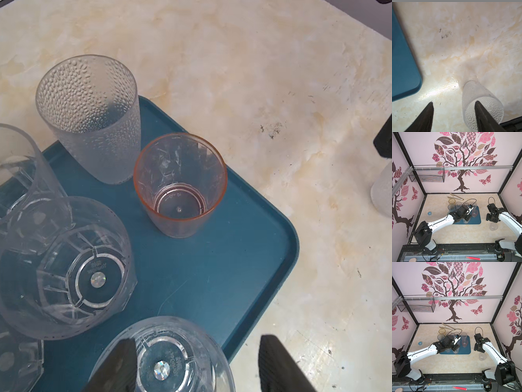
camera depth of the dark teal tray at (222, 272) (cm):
25.9
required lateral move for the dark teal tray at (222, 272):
right
